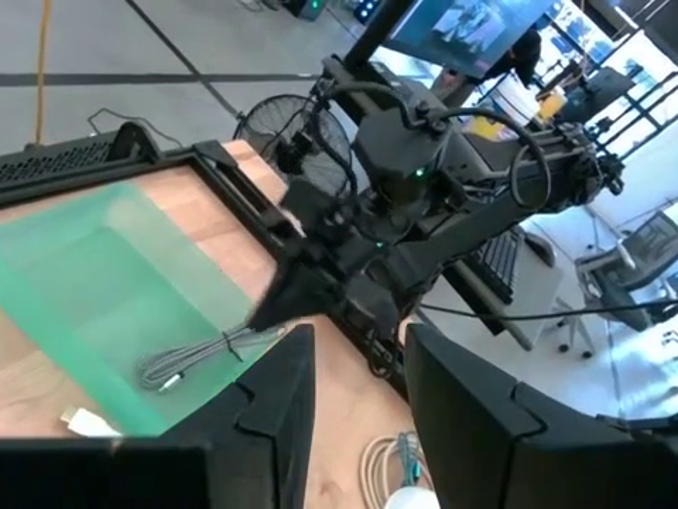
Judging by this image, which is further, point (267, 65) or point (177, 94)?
point (267, 65)

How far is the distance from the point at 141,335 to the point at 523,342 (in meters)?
0.769

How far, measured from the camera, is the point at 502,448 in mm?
63

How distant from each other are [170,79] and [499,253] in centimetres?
214.5

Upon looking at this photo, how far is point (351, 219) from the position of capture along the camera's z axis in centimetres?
38.2

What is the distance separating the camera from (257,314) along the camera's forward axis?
0.407m

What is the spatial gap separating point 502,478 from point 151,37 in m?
3.099

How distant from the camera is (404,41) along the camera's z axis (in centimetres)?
102.6

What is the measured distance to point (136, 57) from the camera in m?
2.407

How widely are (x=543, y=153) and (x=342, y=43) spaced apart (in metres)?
5.071

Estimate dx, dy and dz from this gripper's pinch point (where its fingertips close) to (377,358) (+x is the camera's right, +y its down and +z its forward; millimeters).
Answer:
(53, 136, 580)

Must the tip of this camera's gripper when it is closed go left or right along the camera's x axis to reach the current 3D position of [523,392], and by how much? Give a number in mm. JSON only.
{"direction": "right", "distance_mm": 24}

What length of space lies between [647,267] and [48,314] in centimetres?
395.7

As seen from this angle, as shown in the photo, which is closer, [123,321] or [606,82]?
[123,321]

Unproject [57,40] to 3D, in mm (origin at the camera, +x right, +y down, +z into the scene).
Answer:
(-1331, -1010, 2080)

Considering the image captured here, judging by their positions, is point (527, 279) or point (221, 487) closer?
point (221, 487)

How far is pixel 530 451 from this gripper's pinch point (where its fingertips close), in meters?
0.057

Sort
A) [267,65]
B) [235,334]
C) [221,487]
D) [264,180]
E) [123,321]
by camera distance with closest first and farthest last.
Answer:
[221,487], [123,321], [235,334], [264,180], [267,65]

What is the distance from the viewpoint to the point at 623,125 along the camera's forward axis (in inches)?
157.21

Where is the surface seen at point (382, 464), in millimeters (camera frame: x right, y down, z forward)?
(54, 268, 582)

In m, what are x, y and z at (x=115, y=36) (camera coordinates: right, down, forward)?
(-1.212, -1.179, 2.402)

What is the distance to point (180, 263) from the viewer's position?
532 mm

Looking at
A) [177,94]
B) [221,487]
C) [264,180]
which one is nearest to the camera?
[221,487]

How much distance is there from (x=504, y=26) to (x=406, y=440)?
114.6cm

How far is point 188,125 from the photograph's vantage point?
2.343 metres

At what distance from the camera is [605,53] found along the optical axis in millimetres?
3805

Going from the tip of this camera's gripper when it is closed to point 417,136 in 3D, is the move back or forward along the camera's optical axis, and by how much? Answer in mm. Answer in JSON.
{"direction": "forward", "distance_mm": 258}
